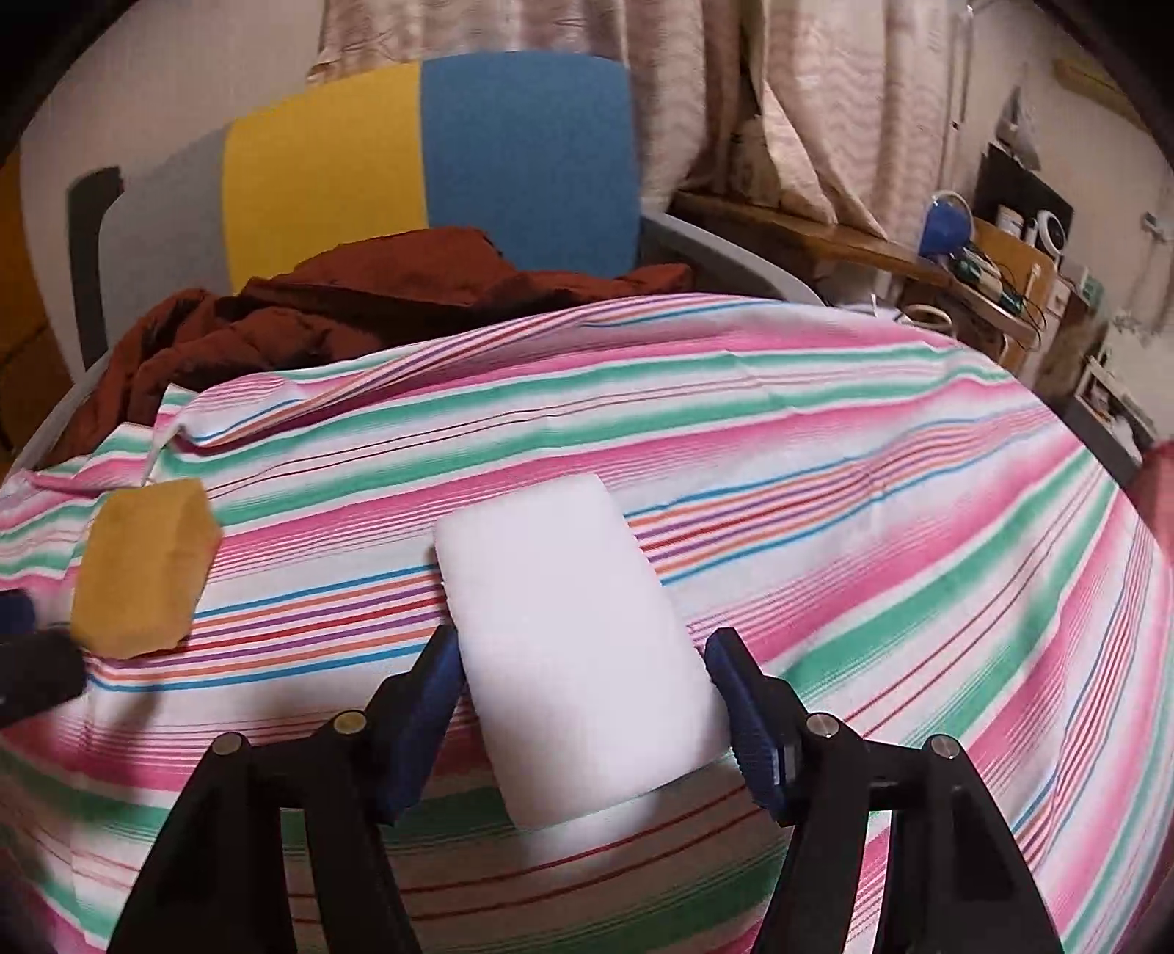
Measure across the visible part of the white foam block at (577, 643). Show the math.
Real size ≈ 5.4 cm
Endpoints: (468, 680), (673, 611)
Apparent size = √((673 − 468)² + (680 − 611)²) = 216 px
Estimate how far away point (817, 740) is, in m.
0.068
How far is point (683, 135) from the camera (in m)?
0.693
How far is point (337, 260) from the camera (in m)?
0.319
